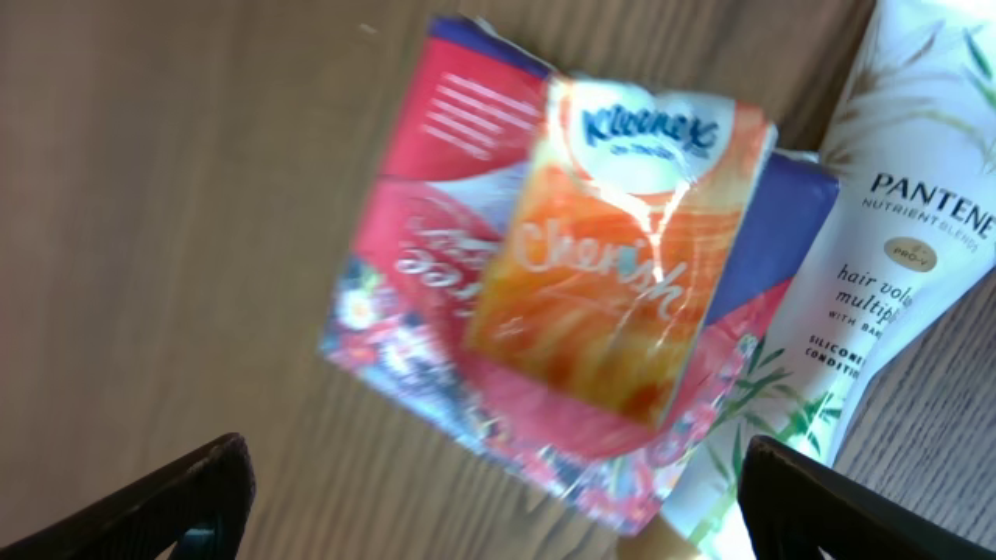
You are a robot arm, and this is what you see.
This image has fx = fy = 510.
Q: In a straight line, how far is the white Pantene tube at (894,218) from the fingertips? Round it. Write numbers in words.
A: Thirteen centimetres
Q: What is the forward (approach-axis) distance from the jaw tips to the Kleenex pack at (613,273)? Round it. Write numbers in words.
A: Four centimetres
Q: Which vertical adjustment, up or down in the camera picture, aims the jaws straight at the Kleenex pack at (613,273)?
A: Up
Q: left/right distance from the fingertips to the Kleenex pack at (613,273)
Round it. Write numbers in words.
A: Right: three centimetres
